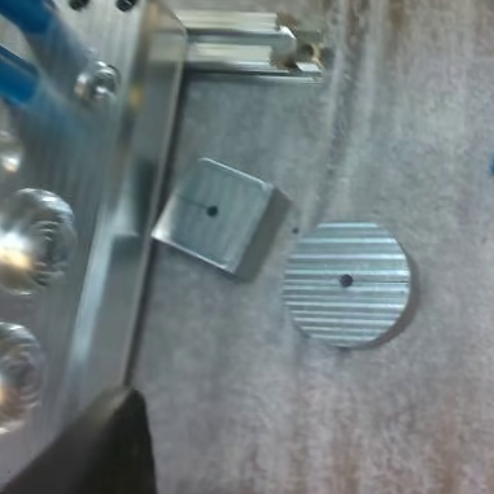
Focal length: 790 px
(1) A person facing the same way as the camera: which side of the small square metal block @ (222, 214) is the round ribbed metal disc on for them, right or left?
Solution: right
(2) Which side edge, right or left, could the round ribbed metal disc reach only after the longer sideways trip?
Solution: left
